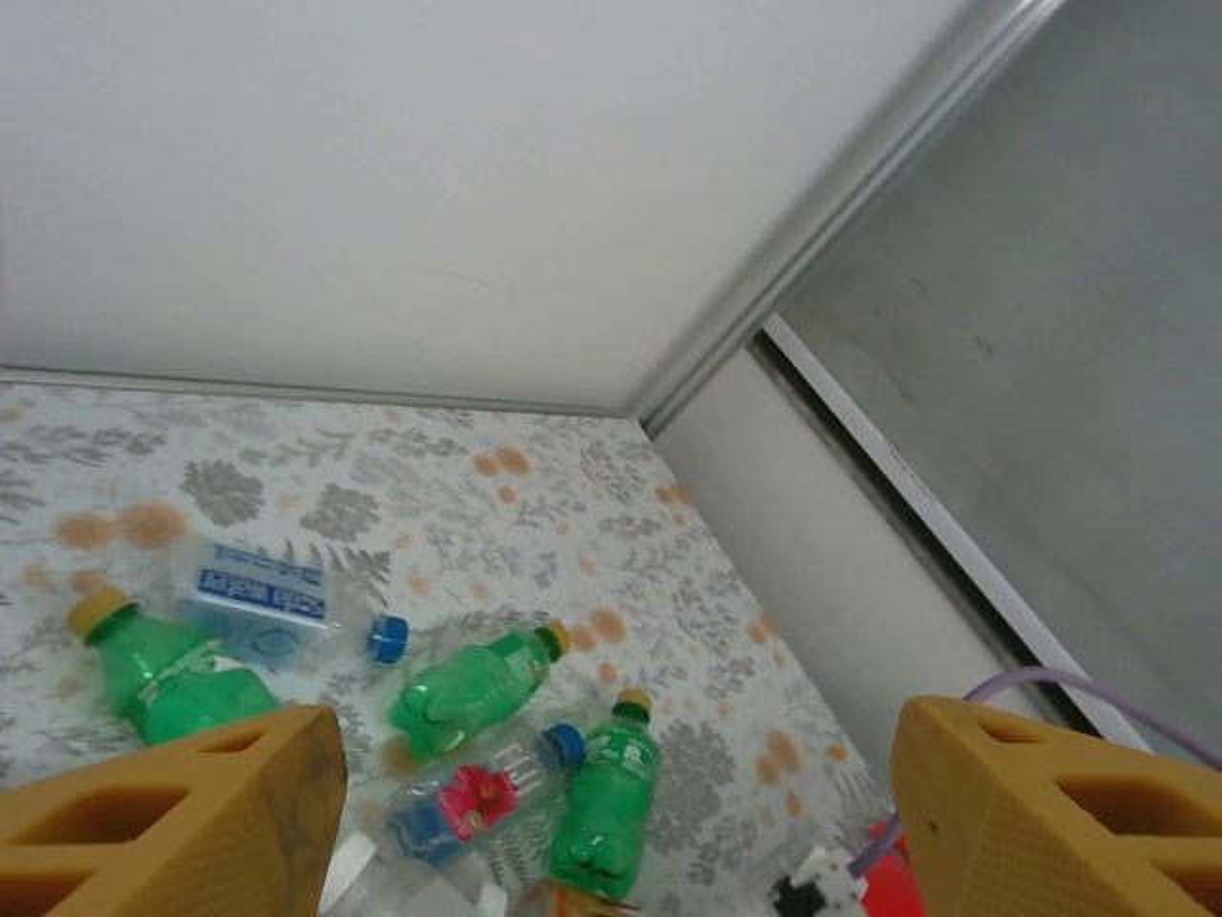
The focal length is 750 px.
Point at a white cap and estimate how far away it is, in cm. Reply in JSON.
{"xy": [354, 854], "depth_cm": 39.4}
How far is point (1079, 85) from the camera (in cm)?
76.6
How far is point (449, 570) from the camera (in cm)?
64.0
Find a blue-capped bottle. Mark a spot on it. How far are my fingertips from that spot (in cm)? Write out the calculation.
Where the fingertips would meet: pixel (618, 739), depth ≈ 9.3 cm
Blue-capped bottle: pixel (277, 612), depth ≈ 45.4 cm
Ahead = object depth − fingertip depth = 45.4 − 9.3 = 36.1 cm
Right of the fingertips ≈ -19.9 cm
Down from the fingertips ≈ 5.8 cm
Total distance = √(ahead² + right² + down²) = √(36.1² + (-19.9)² + 5.8²) = 41.6 cm
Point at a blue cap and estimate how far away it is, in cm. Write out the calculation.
Position in the image: (388, 635)
Edge pixels: (387, 616), (387, 663)
Span in pixels = 663 − 616 = 47 px
Actual span ≈ 3.2 cm
Depth = focal length × actual span / span in pixels = 750 × 3.2 / 47 = 51.1 cm
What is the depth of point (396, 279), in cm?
69.1
